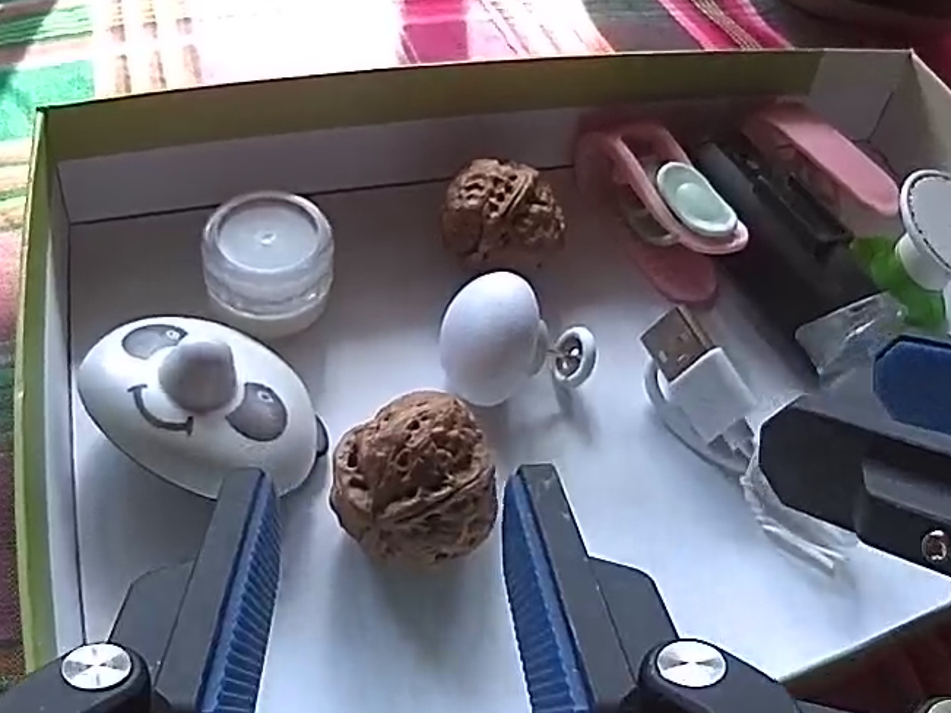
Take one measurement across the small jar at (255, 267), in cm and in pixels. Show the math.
Physical size ≈ 2.6 cm
Edges: (202, 267), (333, 267)
Apparent size = 333 − 202 = 131 px
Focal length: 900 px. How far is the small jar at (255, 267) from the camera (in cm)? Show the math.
Depth = focal length × physical size / apparent size = 900 × 2.6 / 131 = 17.9 cm
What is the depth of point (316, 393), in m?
0.178
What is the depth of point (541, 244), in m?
0.187
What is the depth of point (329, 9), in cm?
27.9
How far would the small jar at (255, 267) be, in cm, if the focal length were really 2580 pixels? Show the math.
Depth = focal length × physical size / apparent size = 2580 × 2.6 / 131 = 51.2 cm
